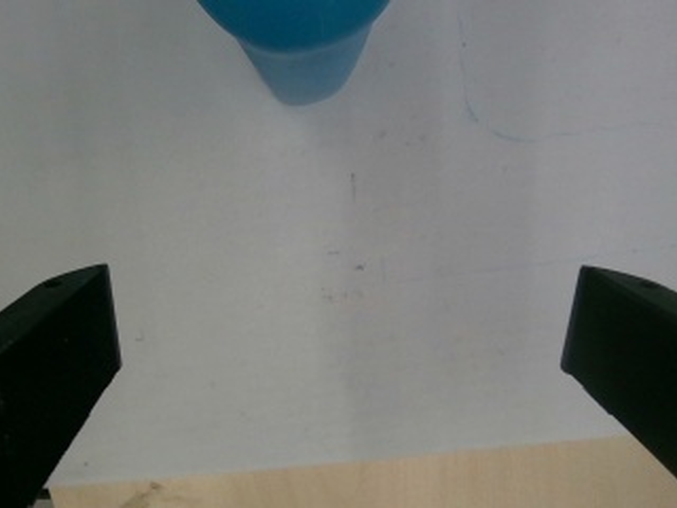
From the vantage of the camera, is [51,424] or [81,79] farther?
[81,79]

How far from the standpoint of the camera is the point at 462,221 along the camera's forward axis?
268 millimetres

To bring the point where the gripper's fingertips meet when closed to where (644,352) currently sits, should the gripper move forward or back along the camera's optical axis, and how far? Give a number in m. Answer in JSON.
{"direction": "back", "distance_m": 0.031}

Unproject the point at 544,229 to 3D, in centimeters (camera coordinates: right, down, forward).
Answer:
(11.7, -1.4, 27.4)

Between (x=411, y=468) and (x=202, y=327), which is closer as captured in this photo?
(x=202, y=327)

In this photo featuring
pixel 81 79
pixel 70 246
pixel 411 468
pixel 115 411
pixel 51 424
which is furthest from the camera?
pixel 411 468

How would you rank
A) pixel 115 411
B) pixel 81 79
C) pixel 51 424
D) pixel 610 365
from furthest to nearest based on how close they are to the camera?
pixel 115 411, pixel 81 79, pixel 610 365, pixel 51 424

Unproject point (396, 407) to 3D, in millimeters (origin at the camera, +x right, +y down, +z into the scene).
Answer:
(36, 97, 296)

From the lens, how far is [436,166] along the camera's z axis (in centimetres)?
25.9

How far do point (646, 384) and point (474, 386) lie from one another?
225 mm

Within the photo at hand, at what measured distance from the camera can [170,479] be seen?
0.297 meters

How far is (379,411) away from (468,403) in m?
0.056

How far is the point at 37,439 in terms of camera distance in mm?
65

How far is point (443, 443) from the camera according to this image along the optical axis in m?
0.305

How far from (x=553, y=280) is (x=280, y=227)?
16.3cm

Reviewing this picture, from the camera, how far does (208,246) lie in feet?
0.850

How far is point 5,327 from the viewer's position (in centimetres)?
6.5

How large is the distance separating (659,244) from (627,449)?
140 mm

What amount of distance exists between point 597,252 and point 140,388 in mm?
287

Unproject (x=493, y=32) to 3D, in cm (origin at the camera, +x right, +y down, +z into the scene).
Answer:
(7.9, -11.4, 24.4)

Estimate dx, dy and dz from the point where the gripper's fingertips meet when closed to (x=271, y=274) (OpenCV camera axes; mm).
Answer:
(-37, 5, 154)

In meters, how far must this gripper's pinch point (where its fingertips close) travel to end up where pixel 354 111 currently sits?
0.159

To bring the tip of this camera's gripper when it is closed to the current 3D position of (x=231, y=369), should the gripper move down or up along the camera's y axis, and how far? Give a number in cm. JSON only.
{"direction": "down", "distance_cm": 6.5}

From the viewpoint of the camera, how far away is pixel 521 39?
0.246 metres

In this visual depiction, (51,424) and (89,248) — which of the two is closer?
(51,424)

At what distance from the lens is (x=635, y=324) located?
83 millimetres

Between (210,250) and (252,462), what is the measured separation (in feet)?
0.478
